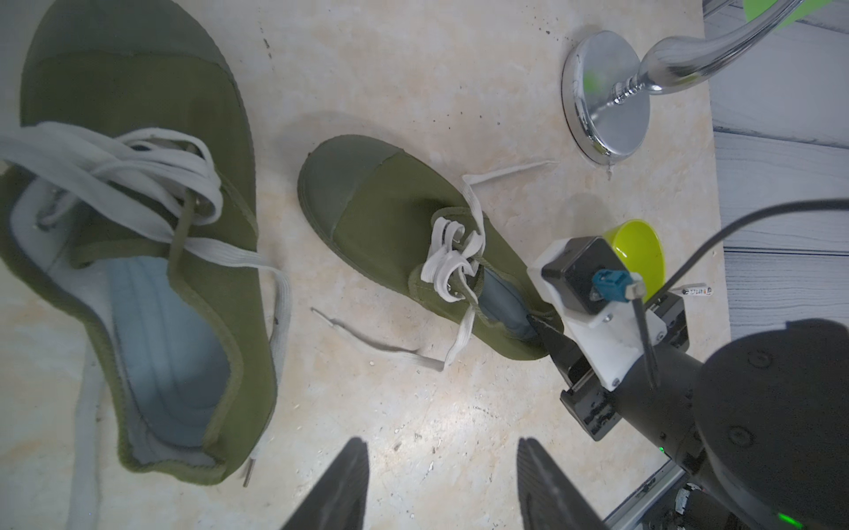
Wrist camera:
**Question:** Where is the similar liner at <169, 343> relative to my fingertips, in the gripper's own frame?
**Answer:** Left 15.8 centimetres, down 2.6 centimetres, forward 8.0 centimetres

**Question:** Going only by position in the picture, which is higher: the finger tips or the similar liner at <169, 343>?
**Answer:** The similar liner at <169, 343>

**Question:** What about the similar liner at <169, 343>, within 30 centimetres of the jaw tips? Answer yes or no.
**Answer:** Yes

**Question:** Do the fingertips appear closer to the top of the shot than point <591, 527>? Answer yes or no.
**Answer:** Yes

